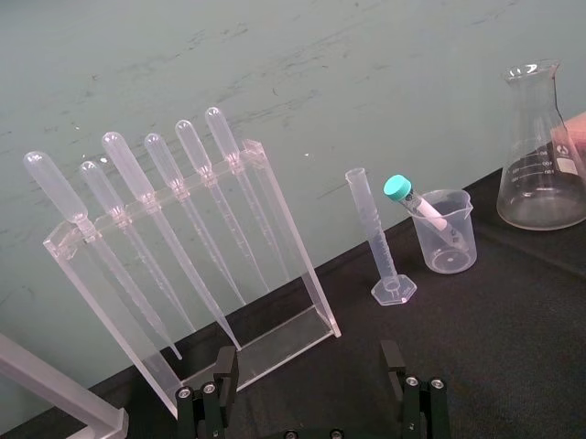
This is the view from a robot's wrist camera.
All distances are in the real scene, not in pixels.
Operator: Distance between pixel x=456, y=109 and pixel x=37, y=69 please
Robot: approx. 693 millimeters
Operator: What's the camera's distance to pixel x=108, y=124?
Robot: approx. 530 millimeters
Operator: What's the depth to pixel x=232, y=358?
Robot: approx. 166 millimeters
